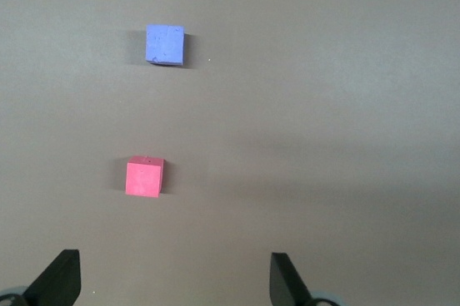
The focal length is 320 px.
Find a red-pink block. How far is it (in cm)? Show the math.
Location: (144, 170)
Endpoints: (142, 195), (146, 156)
Size in the image = sqrt((146 - 142)^2 + (195 - 156)^2) = 39 px
Physical size ≈ 7.3 cm
Distance = focal length * physical size / size in the image = 320 * 7.3 / 39 = 59.9 cm
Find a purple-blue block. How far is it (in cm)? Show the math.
Location: (164, 47)
Endpoints: (164, 64), (165, 25)
Size in the image = sqrt((165 - 164)^2 + (64 - 25)^2) = 39 px
Physical size ≈ 6.3 cm
Distance = focal length * physical size / size in the image = 320 * 6.3 / 39 = 51.7 cm
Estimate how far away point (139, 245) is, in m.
0.662
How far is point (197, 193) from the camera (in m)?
0.644
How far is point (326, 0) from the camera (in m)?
0.581
